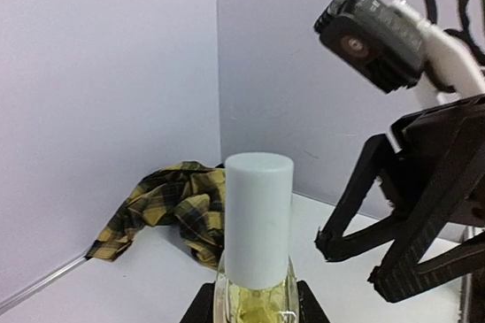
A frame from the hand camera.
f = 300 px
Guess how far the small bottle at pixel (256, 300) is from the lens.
About 6.9cm.

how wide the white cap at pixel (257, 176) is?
That'd be about 1.5cm.

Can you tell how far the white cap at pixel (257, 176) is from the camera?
6.5cm, roughly.

